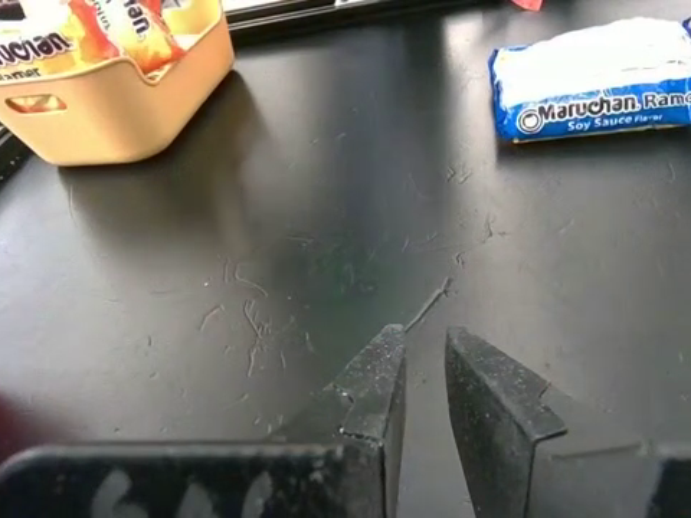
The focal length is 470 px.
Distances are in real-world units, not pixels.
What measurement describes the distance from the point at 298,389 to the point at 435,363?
0.193ft

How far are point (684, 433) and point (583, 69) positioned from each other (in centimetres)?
20.9

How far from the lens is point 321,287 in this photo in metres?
0.24

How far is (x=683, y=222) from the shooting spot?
21.0 centimetres

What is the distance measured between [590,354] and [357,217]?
0.14 meters

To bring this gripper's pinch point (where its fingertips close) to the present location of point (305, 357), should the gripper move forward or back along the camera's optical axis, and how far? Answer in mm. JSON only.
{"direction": "forward", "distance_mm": 102}

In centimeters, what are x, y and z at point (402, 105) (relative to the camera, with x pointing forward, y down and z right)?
(34.3, -11.3, 4.2)

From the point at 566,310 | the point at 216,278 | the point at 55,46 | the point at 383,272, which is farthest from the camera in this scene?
the point at 55,46

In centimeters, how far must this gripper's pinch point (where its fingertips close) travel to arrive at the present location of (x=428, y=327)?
9.9

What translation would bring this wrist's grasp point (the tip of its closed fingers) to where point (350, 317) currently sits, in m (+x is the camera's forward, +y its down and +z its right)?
(0.111, 0.007, -0.016)

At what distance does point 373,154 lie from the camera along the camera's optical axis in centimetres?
30.8

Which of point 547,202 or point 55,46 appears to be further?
point 55,46

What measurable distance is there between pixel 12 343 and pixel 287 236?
0.16 m

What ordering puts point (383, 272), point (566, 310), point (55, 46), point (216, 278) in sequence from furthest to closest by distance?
point (55, 46) → point (216, 278) → point (383, 272) → point (566, 310)

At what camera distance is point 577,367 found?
0.17m

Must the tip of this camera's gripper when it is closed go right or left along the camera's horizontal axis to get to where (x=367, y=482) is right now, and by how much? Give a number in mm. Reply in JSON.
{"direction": "left", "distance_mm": 17}

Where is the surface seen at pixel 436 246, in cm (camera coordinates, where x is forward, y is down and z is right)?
(23.7, -0.6, 4.7)

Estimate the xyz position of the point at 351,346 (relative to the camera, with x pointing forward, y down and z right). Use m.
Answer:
(0.208, 0.039, 0.003)

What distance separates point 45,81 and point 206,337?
20.6 centimetres

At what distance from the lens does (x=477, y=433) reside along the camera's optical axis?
7.8 cm

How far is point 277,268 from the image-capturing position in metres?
0.25

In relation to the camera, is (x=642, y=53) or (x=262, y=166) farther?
(x=262, y=166)

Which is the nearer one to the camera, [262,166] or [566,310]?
[566,310]

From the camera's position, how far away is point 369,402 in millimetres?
68

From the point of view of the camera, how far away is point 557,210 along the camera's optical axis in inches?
9.24

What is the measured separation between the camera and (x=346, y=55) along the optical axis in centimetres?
42.8
